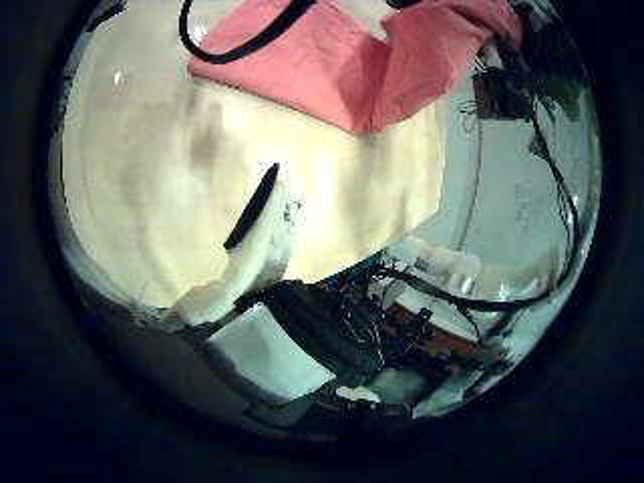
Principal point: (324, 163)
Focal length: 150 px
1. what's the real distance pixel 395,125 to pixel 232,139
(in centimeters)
34.5 centimeters
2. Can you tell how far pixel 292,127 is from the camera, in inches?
8.3 inches
